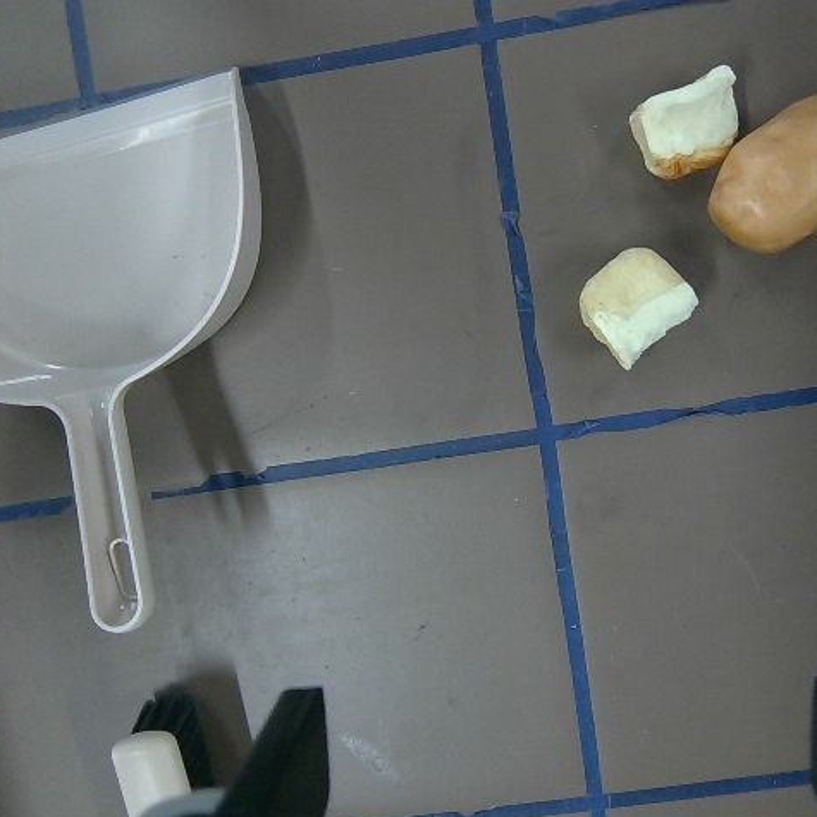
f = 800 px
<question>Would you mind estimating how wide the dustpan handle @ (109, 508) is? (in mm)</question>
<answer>31 mm.</answer>
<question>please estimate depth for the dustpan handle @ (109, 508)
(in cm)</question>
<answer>42.8 cm.</answer>
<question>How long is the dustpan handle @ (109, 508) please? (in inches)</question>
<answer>5.0 in.</answer>
